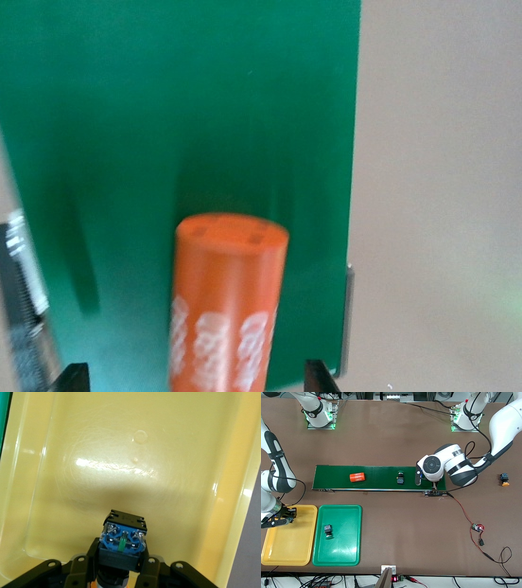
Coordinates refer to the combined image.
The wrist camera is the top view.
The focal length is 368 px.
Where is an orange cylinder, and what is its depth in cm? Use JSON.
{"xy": [225, 322], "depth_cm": 14.1}
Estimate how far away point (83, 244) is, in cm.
15.4
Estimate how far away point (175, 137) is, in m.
0.148
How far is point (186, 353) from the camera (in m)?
0.152
